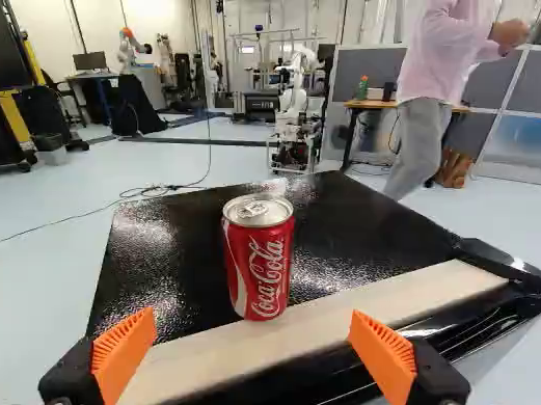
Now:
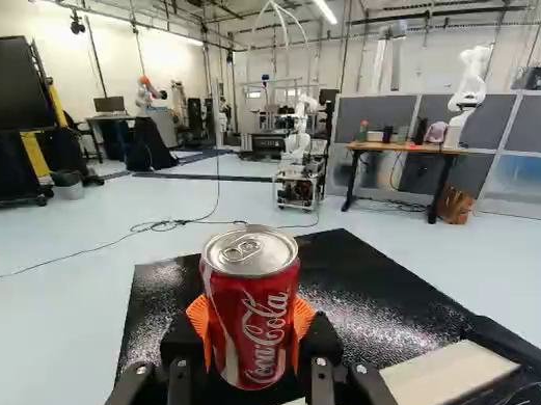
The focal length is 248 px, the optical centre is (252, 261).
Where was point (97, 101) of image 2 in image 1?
[76, 57]
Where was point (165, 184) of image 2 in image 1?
[154, 149]
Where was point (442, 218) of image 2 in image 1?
[439, 182]
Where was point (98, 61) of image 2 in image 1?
[75, 11]
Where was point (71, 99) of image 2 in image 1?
[48, 56]
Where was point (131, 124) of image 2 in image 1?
[114, 82]
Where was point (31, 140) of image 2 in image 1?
[9, 102]
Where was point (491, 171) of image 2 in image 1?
[492, 133]
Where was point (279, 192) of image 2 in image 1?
[274, 156]
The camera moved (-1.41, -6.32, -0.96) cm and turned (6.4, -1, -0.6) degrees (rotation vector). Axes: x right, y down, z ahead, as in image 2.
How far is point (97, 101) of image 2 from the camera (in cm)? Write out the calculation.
Same point in image 1: (76, 57)
Lens distortion: too large to triangulate
Depth ≈ 547.2 cm
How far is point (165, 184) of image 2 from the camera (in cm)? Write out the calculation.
Same point in image 1: (154, 149)
Lens distortion: small
With the camera's turn undone = (154, 149) rotated by (-6.4, 1, 0.6) degrees = (164, 181)
Disparity in y = 181 − 184 = -3 px, too small to triangulate
Depth ≈ 413.1 cm
